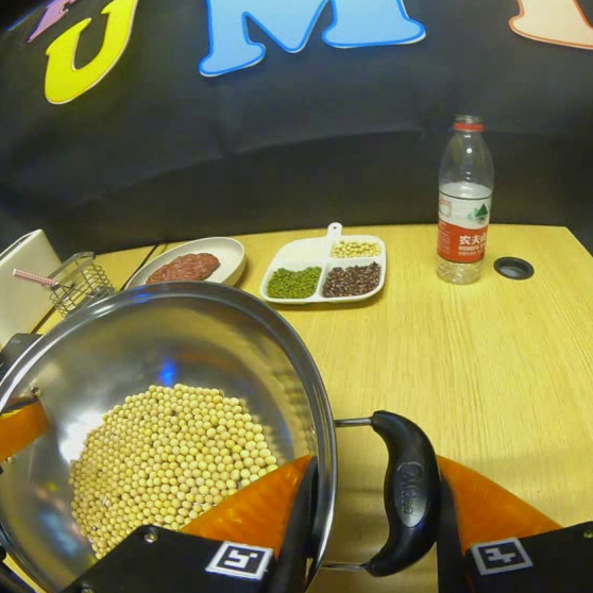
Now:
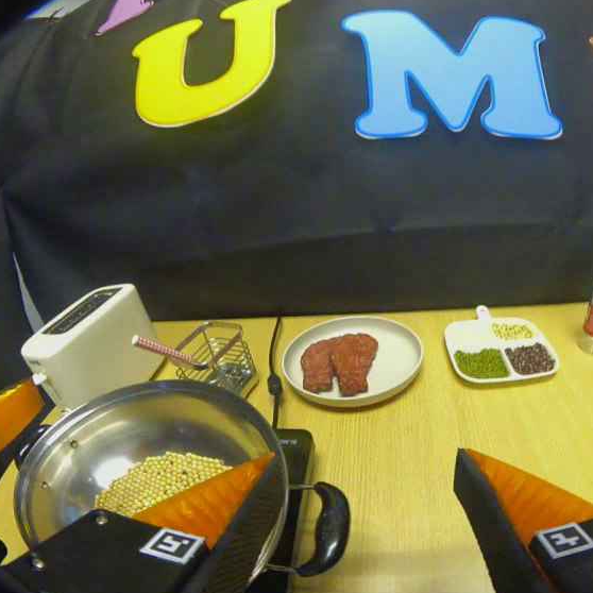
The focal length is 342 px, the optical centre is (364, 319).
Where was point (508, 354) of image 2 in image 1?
[331, 273]
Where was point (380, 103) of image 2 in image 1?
[220, 44]
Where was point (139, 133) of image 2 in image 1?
[49, 110]
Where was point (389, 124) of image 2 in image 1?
[228, 60]
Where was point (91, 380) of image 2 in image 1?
[9, 311]
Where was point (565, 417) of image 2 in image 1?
[356, 351]
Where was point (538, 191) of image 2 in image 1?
[392, 97]
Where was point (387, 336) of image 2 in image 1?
[227, 255]
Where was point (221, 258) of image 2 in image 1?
[114, 199]
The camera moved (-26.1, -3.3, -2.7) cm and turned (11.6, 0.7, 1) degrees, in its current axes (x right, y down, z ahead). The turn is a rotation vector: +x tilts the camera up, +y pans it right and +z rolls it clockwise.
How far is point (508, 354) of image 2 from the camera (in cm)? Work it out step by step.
Same point in image 1: (331, 273)
Lens distortion: too large to triangulate
Depth ≈ 46.8 cm
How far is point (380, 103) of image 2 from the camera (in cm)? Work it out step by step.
Same point in image 1: (220, 44)
Lens distortion: too large to triangulate
Depth ≈ 43.4 cm
